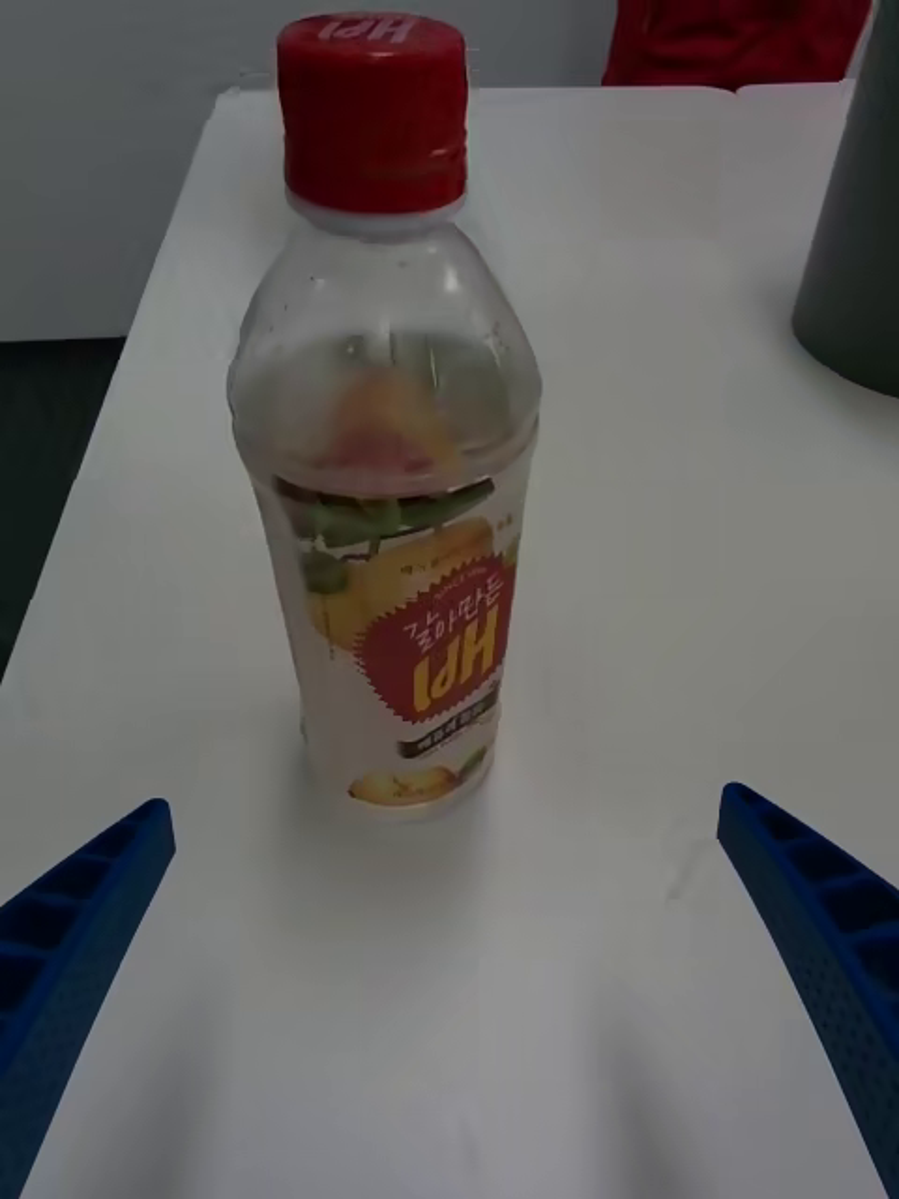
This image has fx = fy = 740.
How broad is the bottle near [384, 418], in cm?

6.2 centimeters

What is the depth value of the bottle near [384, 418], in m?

0.132 meters

